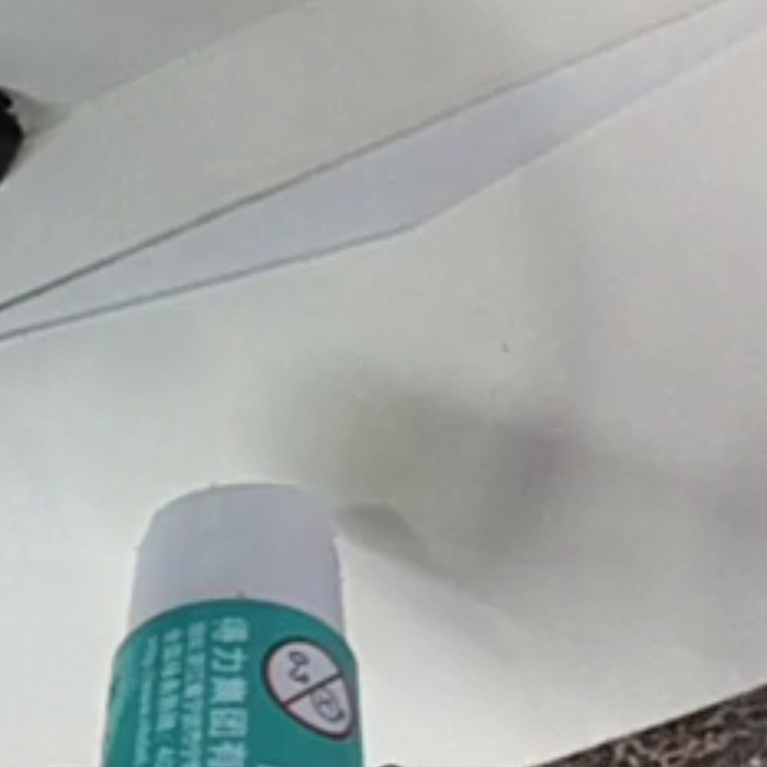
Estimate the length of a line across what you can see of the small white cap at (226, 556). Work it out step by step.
Actual size ≈ 1.9 cm
Endpoints: (140, 555), (338, 558)
Size in the image = √((338 − 140)² + (558 − 555)²) = 198 px
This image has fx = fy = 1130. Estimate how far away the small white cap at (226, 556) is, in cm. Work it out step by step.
Distance = focal length × actual size ÷ size in the image = 1130 × 1.9 ÷ 198 = 10.8 cm
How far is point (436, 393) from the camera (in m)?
0.147
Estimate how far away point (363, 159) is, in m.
0.144
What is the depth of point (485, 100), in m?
0.140
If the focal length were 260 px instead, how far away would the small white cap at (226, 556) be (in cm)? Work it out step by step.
Distance = focal length × actual size ÷ size in the image = 260 × 1.9 ÷ 198 = 2.5 cm
